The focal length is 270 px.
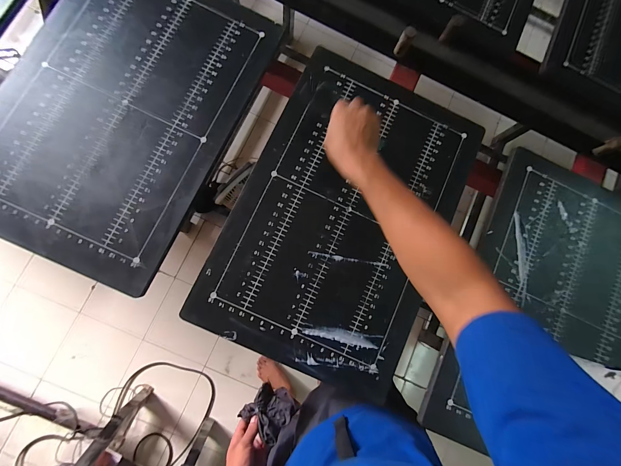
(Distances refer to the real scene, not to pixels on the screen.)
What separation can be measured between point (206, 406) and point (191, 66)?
1.394 metres

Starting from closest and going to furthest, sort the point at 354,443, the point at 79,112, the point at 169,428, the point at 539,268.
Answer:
the point at 354,443
the point at 79,112
the point at 539,268
the point at 169,428

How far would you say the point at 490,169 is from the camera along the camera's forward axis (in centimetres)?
59.6

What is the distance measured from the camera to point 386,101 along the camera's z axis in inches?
22.24

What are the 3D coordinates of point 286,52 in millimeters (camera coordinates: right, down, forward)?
(-124, -943, 1414)

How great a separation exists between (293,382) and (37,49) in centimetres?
134.3

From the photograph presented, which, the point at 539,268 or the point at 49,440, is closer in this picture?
the point at 539,268

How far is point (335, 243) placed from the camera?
0.517 meters

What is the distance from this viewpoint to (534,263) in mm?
559

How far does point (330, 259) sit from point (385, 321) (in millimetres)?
156

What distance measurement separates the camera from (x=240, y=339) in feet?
1.573

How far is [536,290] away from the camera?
21.69 inches

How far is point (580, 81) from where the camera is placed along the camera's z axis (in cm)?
63.6

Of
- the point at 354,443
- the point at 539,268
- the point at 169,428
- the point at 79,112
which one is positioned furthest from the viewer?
the point at 169,428

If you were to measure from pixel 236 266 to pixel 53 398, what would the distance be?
152.9 centimetres

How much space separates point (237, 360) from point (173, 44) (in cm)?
126.2

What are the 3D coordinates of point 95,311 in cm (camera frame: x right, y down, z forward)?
(-100.3, 36.7, 126.4)

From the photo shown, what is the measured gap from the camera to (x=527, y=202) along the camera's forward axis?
57.3 cm

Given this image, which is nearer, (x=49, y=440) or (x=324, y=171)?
(x=324, y=171)

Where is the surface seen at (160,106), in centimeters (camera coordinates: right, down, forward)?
(-28.5, -24.2, 51.5)

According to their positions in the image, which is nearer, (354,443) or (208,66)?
(354,443)

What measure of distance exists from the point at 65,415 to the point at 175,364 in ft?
1.423

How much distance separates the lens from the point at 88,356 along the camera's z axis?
1282mm
